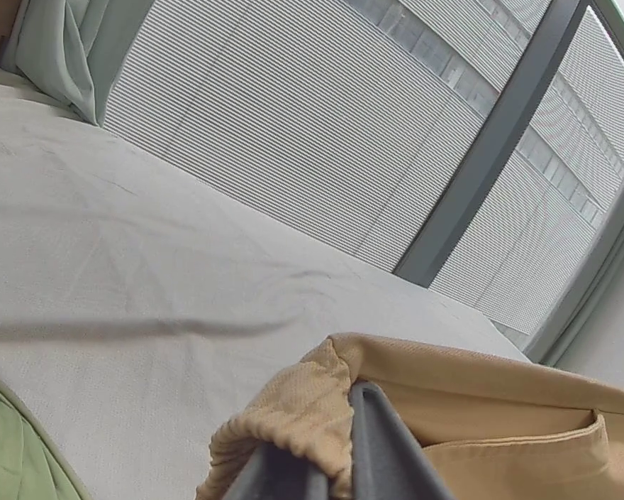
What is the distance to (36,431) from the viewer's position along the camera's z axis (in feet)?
0.660

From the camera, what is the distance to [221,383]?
1.270 ft

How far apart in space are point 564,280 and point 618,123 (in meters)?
0.929

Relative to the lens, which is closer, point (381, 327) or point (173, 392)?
point (173, 392)

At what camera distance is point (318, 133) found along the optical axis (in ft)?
3.869

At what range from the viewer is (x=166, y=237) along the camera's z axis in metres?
0.603

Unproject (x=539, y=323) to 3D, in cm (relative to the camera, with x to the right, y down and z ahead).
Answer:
(125.5, 44.4, 185.0)

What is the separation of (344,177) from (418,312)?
0.530 metres

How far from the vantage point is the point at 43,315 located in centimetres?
30.0

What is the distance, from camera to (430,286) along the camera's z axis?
1488 millimetres

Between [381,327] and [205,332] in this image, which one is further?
[381,327]

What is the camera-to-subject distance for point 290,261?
86.7 centimetres

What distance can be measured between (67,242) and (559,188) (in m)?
1.894

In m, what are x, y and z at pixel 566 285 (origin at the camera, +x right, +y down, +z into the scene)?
(1.354, 0.231, 1.733)

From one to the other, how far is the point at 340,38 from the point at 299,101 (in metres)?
0.252

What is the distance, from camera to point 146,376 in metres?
0.334

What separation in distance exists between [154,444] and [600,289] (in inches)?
85.03

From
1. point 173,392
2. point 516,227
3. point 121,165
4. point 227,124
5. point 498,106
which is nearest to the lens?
point 173,392

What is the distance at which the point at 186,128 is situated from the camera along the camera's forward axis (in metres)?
1.035

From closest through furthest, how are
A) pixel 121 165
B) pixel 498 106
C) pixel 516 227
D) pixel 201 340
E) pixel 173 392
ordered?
pixel 173 392 → pixel 201 340 → pixel 121 165 → pixel 498 106 → pixel 516 227

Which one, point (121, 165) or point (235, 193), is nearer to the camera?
point (121, 165)

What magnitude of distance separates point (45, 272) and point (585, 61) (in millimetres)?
2041

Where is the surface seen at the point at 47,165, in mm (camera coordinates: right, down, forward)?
(-450, -127, 534)
